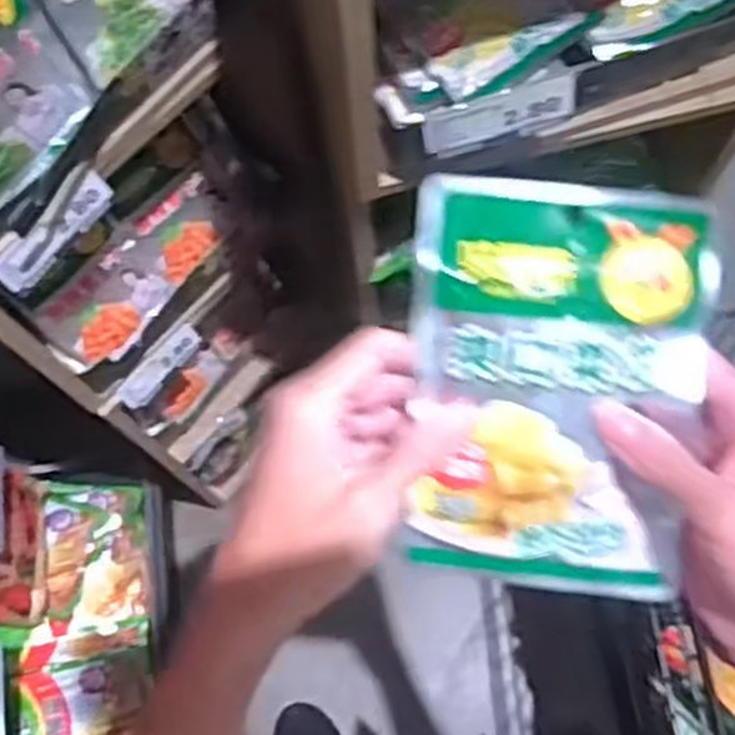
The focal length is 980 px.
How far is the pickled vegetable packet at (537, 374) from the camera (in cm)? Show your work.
Edge pixels: (561, 181), (561, 591)
Actual span ≈ 16.1 cm
Apparent span = 591 − 181 = 410 px
Distance from the camera = focal length × actual span ÷ apparent span = 980 × 16.1 ÷ 410 = 38.5 cm
